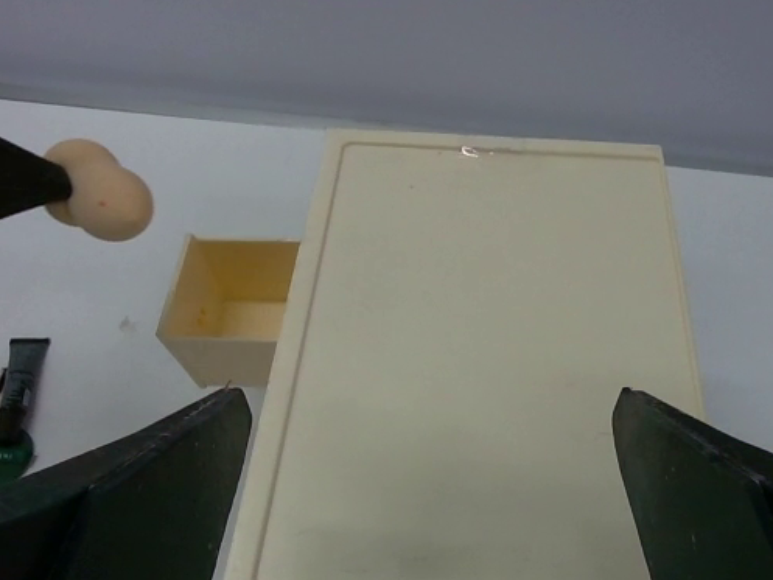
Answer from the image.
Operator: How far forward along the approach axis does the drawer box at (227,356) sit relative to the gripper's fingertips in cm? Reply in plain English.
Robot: About 13.7 cm, forward only.
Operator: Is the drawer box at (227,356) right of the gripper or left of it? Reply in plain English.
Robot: Left, as far as I can tell.
